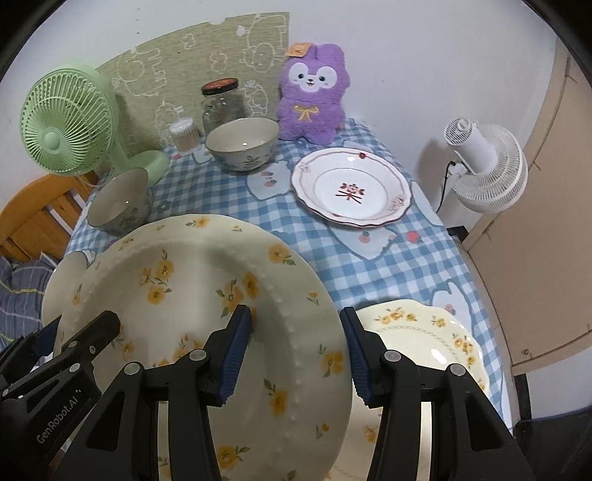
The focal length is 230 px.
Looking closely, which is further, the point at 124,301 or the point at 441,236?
the point at 441,236

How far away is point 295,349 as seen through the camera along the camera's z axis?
9.7cm

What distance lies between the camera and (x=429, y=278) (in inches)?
10.02

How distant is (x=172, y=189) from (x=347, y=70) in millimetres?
455

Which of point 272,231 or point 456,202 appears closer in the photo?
point 272,231

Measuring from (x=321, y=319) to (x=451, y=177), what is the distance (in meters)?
0.634

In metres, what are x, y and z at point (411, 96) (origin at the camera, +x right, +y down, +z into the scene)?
(0.313, -0.422, 0.443)

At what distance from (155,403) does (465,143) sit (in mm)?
647

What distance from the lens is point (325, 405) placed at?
0.081 m

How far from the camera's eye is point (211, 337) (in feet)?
0.281

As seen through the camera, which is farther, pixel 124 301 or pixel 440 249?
pixel 440 249

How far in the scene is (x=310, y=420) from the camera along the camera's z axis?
0.078 m

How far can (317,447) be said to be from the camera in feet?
0.230

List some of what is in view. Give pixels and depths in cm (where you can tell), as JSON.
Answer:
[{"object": "red motif", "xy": [352, 189], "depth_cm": 33.5}, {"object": "white fan", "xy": [485, 163]}]

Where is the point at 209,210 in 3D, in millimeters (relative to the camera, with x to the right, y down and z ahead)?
(-129, -66, 325)

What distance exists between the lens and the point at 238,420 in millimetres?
95

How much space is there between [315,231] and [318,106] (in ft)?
0.809

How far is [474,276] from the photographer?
40.01 inches
